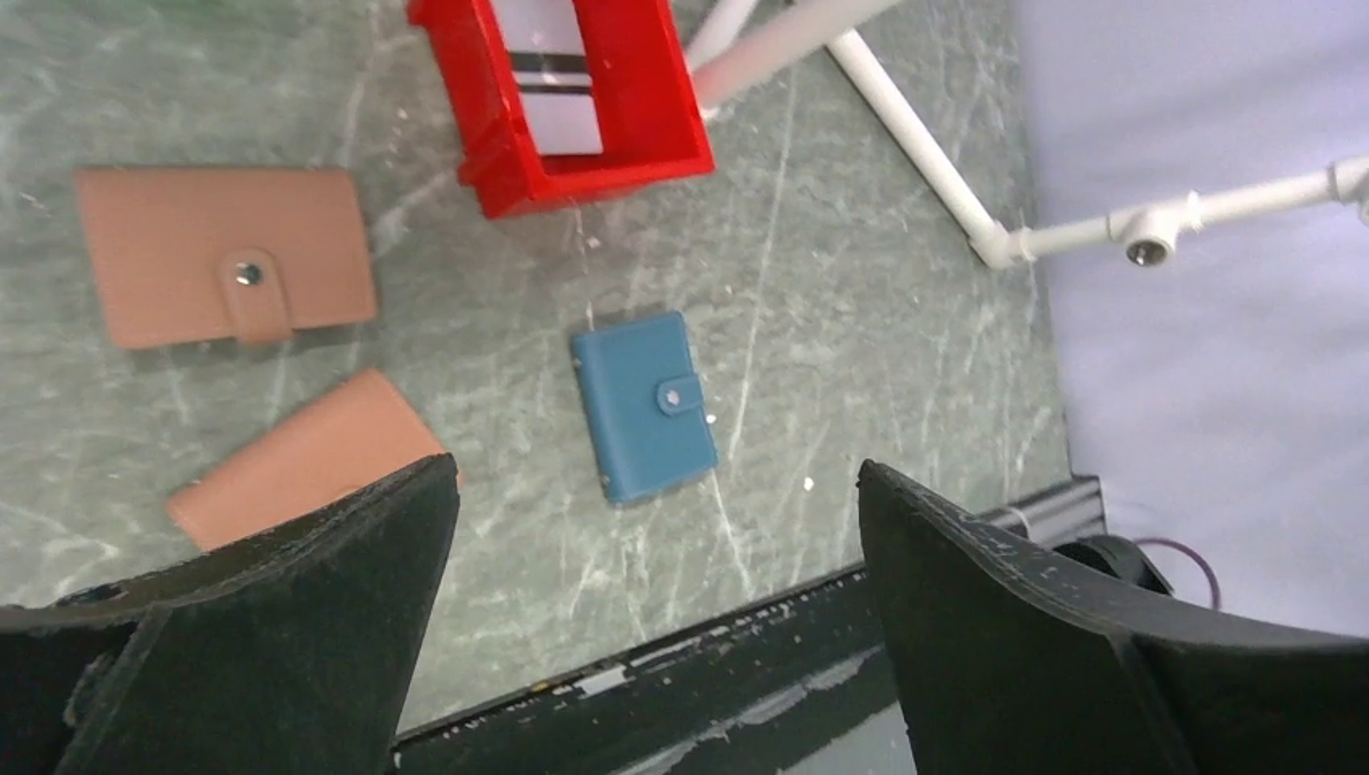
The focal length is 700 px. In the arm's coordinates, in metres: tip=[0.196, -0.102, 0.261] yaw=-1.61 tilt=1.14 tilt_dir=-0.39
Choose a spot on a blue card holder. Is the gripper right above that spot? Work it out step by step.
Blue card holder: pixel (635, 364)
Where the gripper would land: (367, 477)
Error right in the picture ≈ 0.141 m
Error up in the picture ≈ 0.071 m
Picture right, in the arm's axes = (cos(yaw), sin(yaw)) = (cos(-1.61), sin(-1.61)) = (-0.039, -0.999)
Picture up, in the arm's axes = (-sin(yaw), cos(yaw)) = (0.999, -0.039)
Move = error right * picture right + error up * picture up = 0.141 * (-0.039, -0.999) + 0.071 * (0.999, -0.039) = (0.065, -0.144) m
New position = tip + move = (0.196, -0.102) + (0.065, -0.144) = (0.261, -0.246) m
Length of the move = sqrt(0.065^2 + (-0.144)^2) = 0.158 m
Lined up (within 0.02 m)? 0.158 >= 0.02, so no
